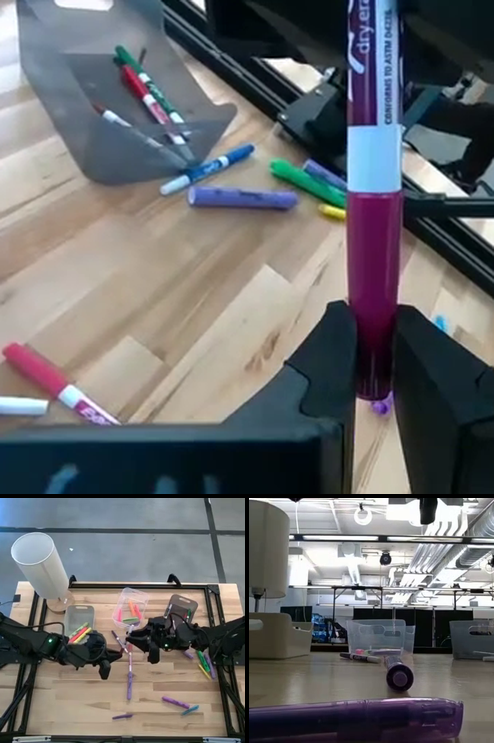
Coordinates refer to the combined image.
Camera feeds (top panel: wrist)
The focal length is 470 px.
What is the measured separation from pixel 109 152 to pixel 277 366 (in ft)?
0.749

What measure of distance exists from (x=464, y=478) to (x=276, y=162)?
50.9 centimetres

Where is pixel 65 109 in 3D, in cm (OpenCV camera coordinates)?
(-15.4, -11.8, 44.2)

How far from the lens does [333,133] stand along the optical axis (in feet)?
1.917

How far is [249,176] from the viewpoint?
1.767 ft

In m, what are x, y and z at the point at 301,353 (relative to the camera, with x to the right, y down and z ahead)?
(0.009, 0.018, 0.079)

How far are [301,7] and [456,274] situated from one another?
546 mm

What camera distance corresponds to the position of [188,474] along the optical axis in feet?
0.120

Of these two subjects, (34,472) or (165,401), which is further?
(165,401)

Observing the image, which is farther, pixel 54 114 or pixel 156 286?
pixel 54 114

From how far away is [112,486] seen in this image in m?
0.038

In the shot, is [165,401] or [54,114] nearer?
[165,401]

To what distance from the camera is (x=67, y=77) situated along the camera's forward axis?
41.6 cm

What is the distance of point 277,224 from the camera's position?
1.681ft

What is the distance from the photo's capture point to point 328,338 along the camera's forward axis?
3.32 inches

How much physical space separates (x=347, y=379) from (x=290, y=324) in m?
0.378

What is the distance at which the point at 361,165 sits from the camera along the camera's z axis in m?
0.090

